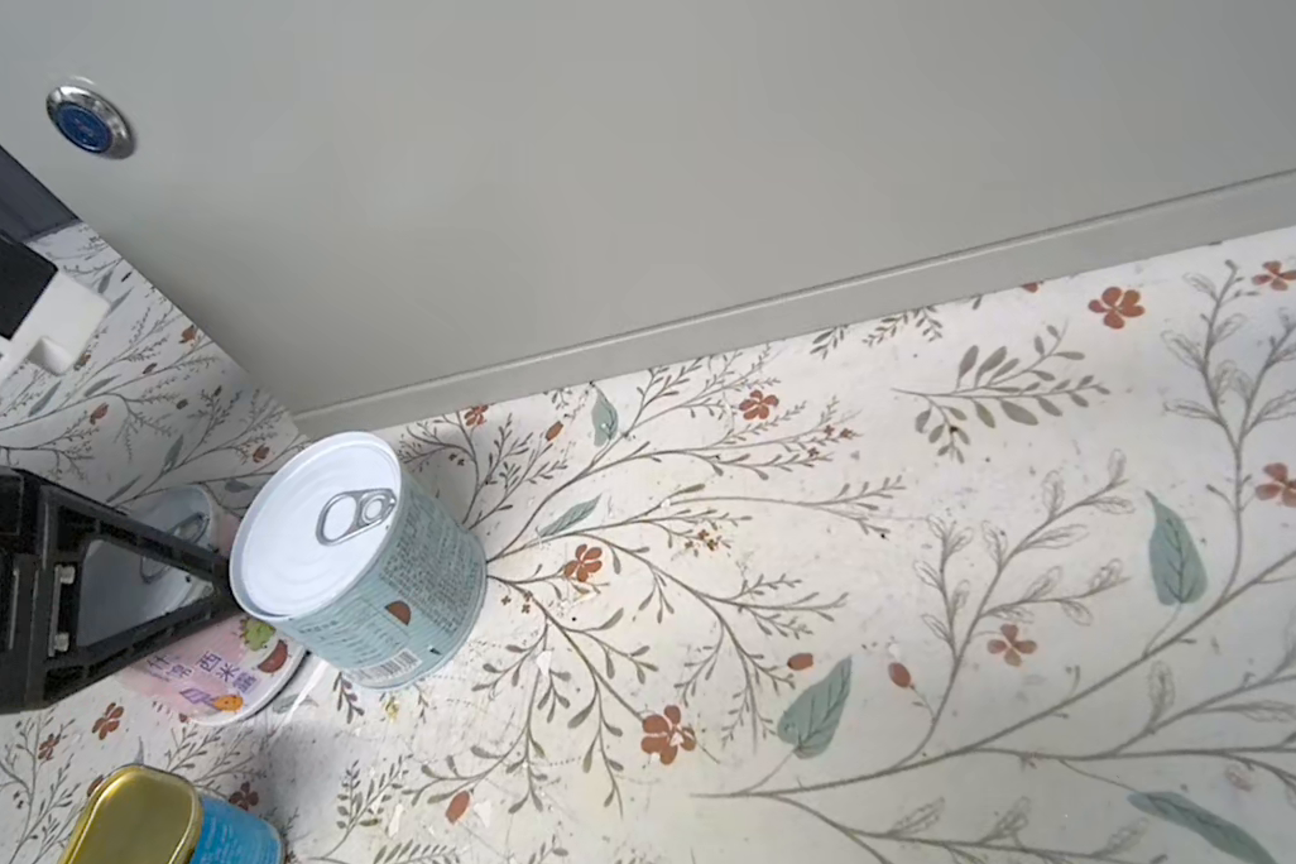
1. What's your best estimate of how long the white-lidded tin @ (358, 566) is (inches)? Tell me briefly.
I'd say 3.8 inches.
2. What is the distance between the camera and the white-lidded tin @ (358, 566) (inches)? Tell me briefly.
It's about 11.6 inches away.
